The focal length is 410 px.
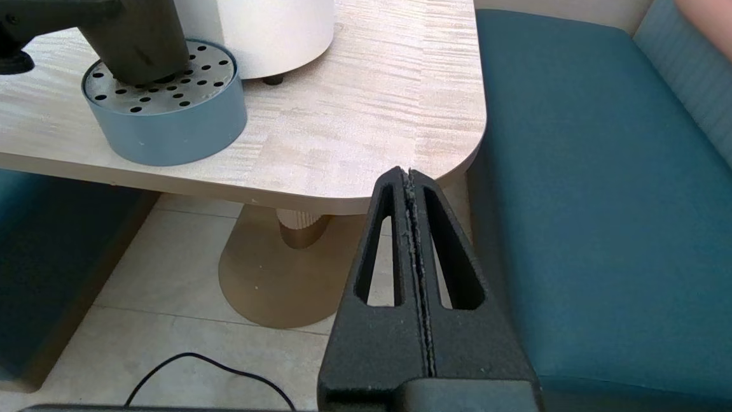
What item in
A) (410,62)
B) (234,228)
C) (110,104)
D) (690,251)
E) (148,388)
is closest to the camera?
(110,104)

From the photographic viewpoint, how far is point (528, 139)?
801mm

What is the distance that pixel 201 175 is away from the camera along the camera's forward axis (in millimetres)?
327

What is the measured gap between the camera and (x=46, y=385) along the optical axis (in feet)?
2.869

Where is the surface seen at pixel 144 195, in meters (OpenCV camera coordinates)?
(-0.604, -0.028, 1.112)

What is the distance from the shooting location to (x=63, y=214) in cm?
82.5

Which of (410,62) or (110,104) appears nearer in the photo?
(110,104)

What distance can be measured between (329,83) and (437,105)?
0.114 meters

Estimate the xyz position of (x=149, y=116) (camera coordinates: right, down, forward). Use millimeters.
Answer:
(-157, -65, 296)

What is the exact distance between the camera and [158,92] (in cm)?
32.2

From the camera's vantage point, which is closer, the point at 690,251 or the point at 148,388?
the point at 690,251

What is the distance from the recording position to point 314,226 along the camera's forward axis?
1.110m

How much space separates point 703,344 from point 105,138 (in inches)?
28.51

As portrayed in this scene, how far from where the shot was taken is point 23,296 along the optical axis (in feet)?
2.447

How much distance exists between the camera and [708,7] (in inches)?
36.33

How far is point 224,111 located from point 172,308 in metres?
0.821

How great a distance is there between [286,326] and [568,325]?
0.655m

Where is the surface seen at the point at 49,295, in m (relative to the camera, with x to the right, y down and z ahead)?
(-0.626, 0.176, 0.806)

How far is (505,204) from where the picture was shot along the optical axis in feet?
2.296

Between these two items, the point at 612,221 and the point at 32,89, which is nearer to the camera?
the point at 32,89

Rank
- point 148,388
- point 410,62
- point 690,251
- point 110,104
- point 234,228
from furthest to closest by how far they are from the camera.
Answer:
point 234,228
point 148,388
point 690,251
point 410,62
point 110,104

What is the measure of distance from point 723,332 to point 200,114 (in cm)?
69.3

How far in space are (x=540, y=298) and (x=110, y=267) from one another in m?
0.980
